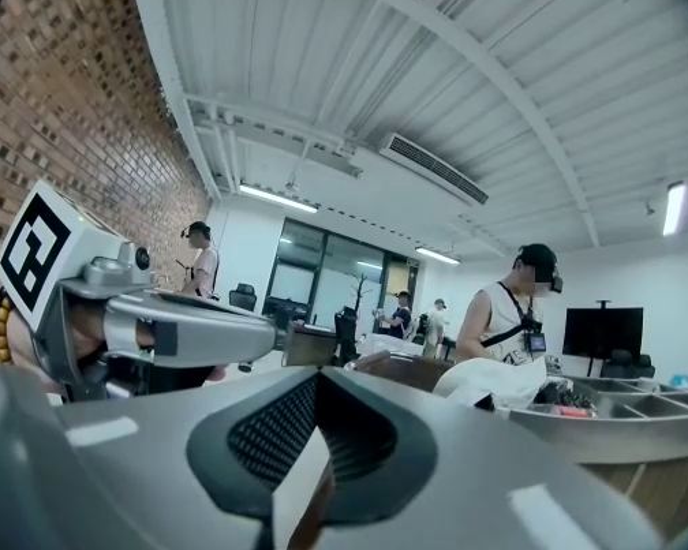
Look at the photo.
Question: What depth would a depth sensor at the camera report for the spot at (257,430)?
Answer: 6.6 cm.

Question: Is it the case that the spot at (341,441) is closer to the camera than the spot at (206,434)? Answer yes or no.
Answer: No.

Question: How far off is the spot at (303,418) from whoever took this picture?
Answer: 9.5 cm.

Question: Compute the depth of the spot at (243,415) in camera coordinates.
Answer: 6.1 cm.

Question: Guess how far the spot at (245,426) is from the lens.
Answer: 6.0 cm.

